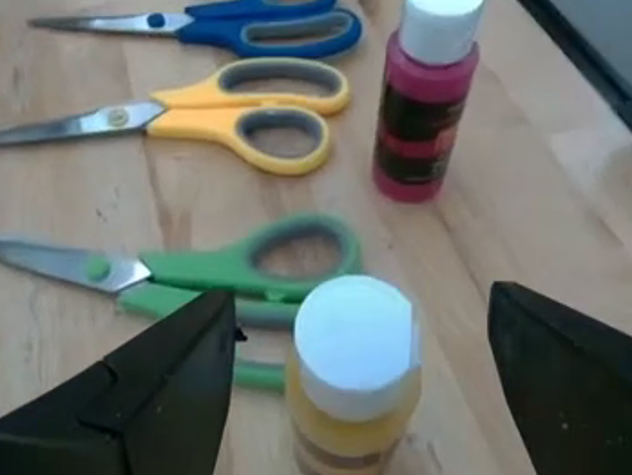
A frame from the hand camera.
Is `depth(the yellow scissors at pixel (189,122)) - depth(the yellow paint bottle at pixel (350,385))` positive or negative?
Positive.

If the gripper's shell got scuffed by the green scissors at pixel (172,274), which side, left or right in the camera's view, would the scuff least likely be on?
Right.

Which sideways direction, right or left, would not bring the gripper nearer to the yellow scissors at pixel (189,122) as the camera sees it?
Right.

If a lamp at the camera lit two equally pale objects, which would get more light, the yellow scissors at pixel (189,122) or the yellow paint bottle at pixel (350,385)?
The yellow paint bottle.

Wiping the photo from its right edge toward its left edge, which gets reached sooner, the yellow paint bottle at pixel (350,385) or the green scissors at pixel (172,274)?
The yellow paint bottle.

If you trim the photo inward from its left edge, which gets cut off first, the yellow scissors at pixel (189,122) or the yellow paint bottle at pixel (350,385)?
The yellow scissors.

